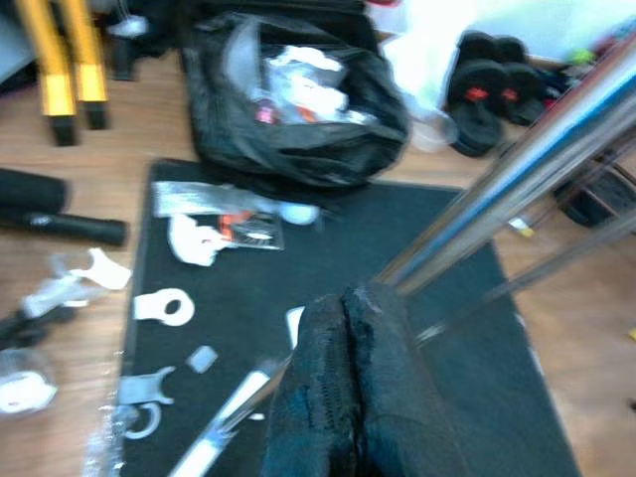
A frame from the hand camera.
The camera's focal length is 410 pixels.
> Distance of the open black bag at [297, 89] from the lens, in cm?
86.5 cm
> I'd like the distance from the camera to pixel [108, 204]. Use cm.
81.6 cm
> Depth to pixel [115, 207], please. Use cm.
81.7 cm
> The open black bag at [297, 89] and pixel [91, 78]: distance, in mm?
476 mm
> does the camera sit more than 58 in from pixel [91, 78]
No
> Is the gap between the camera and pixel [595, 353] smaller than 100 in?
Yes
